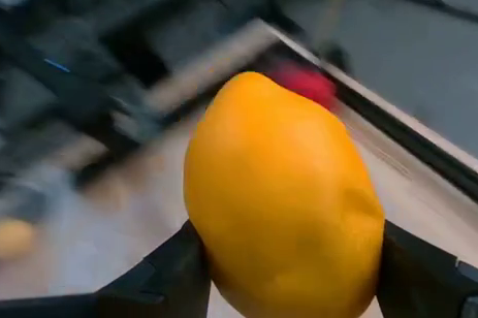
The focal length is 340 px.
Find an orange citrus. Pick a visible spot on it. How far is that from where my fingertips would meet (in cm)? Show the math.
Where the fingertips would meet: at (302, 233), depth ≈ 10.9 cm
Orange citrus: at (282, 205), depth ≈ 7.5 cm
Forward = object depth - fingertip depth = 7.5 - 10.9 = -3.4 cm
Right of the fingertips ≈ -0.8 cm
Down from the fingertips ≈ -1.2 cm
Distance = sqrt(forward^2 + right^2 + down^2) = sqrt((-3.4)^2 + (-0.8)^2 + (-1.2)^2) = 3.7 cm
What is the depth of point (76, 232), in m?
0.577
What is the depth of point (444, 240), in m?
0.347
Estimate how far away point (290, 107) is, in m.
0.083
